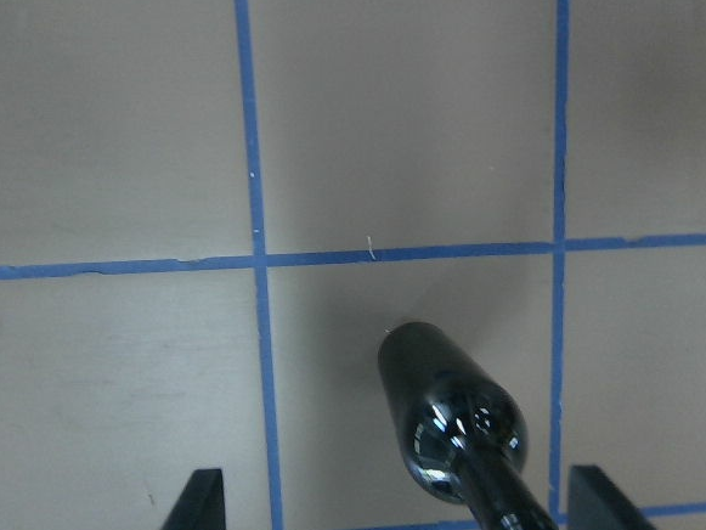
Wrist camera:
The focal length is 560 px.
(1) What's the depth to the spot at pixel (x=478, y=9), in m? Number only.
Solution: 0.429
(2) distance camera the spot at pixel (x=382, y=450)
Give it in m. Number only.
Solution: 0.472
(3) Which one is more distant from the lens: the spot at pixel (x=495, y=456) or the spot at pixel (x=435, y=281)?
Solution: spot at pixel (x=435, y=281)
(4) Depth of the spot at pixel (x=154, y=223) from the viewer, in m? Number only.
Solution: 0.435
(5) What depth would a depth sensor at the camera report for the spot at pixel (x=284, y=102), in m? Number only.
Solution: 0.429
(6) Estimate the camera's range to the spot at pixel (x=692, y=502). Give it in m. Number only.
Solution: 0.497
